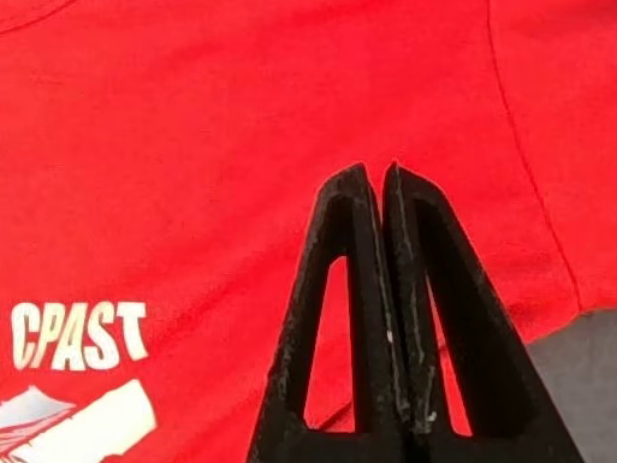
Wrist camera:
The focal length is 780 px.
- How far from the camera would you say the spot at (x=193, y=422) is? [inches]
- Maybe 11.7 in.
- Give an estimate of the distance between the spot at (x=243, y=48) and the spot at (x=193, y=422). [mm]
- Around 140 mm.
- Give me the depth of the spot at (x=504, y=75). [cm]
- Estimated at 23.7 cm.
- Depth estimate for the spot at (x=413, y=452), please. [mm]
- 84 mm, roughly.
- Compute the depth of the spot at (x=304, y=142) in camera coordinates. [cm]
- 26.6 cm.
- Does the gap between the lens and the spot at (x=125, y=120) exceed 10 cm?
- yes
